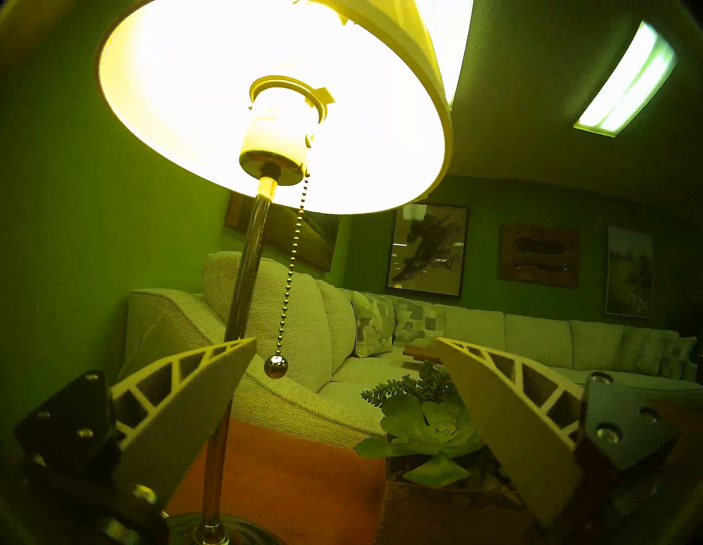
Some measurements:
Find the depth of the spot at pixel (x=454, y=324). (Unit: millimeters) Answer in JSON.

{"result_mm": 2354}

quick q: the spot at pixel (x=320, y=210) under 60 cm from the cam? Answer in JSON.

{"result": true}

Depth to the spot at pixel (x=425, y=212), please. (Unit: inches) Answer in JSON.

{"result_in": 116.9}

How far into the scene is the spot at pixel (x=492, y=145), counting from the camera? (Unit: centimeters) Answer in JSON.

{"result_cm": 235.2}

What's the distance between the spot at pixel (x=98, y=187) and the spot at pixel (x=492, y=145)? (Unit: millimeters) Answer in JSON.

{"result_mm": 2854}

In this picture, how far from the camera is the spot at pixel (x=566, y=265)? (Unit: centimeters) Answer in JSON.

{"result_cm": 257.5}

